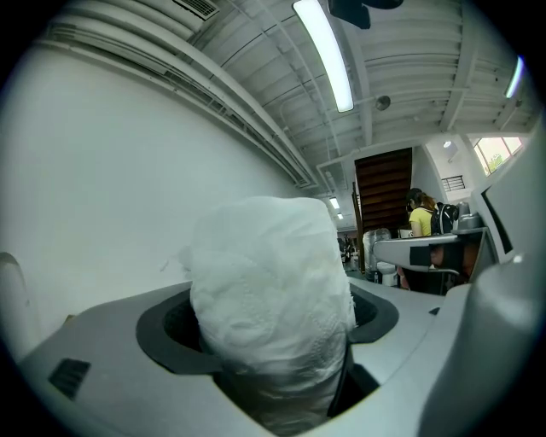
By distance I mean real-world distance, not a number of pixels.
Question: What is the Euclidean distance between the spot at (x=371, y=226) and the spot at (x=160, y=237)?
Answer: about 14.8 ft

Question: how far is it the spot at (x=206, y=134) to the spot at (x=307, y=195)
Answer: about 10.3 ft

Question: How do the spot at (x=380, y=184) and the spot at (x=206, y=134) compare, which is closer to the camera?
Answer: the spot at (x=206, y=134)

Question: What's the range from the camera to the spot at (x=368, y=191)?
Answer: about 9.0 ft

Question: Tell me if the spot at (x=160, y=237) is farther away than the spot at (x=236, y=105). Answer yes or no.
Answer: no

